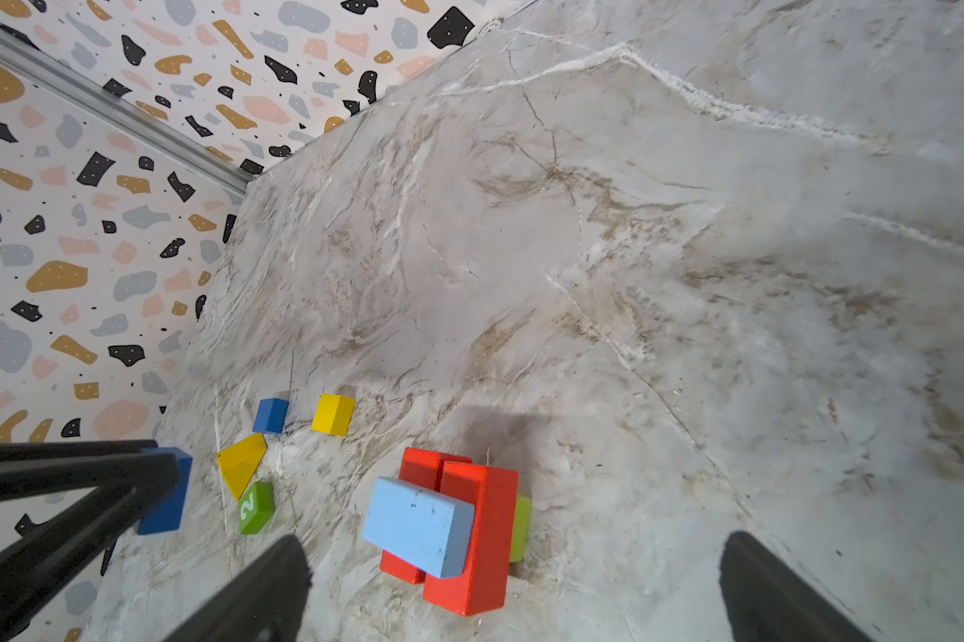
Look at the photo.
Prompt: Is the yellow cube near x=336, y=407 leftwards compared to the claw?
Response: yes

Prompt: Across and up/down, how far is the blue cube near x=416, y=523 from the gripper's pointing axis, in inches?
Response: 1.8 in to the left and 3.4 in down

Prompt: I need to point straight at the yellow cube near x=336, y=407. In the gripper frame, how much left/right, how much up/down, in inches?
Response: 5.6 in to the left and 5.3 in down

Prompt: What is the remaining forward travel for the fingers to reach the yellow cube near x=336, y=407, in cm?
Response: 21.9 cm

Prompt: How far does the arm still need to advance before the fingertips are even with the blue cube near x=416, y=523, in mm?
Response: 76 mm

